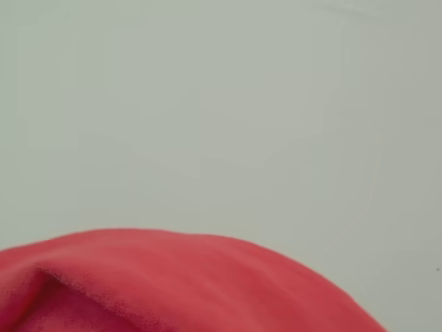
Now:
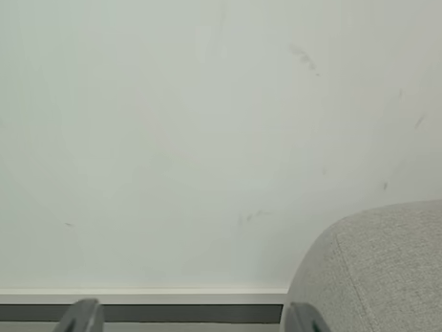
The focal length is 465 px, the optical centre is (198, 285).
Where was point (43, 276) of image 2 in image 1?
out of view
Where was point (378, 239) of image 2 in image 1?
out of view
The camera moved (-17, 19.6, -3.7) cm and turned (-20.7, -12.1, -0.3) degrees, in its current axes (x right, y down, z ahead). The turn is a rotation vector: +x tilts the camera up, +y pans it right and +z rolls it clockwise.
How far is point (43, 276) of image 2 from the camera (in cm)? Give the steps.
Same point in image 1: out of view, so can't triangulate
Depth ≈ 81.7 cm
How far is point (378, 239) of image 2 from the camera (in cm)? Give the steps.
Same point in image 1: out of view, so can't triangulate
Depth ≈ 39.5 cm
